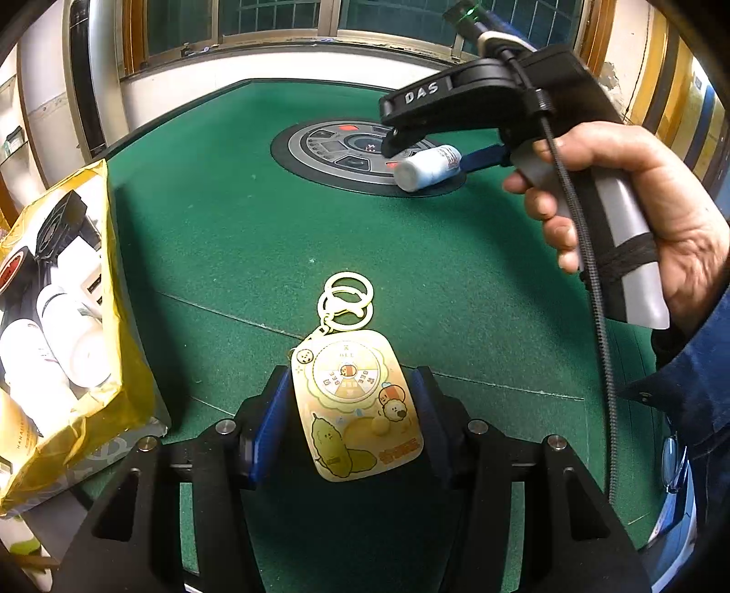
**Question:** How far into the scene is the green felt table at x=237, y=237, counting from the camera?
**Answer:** In camera coordinates, the green felt table at x=237, y=237 has a depth of 17.5 cm.

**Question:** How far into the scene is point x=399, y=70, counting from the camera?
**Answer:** In camera coordinates, point x=399, y=70 has a depth of 87.2 cm.

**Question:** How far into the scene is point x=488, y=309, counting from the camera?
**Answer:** In camera coordinates, point x=488, y=309 has a depth of 16.3 cm.

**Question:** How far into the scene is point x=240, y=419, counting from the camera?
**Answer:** In camera coordinates, point x=240, y=419 has a depth of 8.0 cm.

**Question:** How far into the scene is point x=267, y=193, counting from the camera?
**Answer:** In camera coordinates, point x=267, y=193 has a depth of 20.9 cm.

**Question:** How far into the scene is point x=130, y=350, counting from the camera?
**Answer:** In camera coordinates, point x=130, y=350 has a depth of 7.4 cm.

